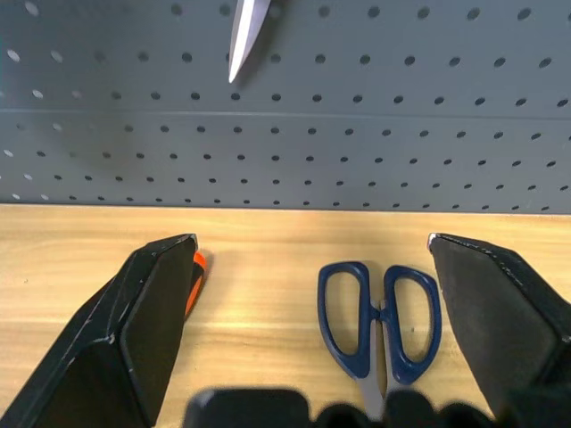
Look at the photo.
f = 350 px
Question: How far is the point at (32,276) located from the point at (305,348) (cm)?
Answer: About 22 centimetres, straight-line.

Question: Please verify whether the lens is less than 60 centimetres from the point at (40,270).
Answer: Yes.

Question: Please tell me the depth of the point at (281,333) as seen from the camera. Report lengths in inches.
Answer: I'd estimate 9 inches.

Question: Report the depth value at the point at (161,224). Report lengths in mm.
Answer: Around 298 millimetres.

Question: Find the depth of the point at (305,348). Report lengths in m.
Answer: The camera is 0.23 metres from the point at (305,348).

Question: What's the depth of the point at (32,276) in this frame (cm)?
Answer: The camera is 27 centimetres from the point at (32,276).

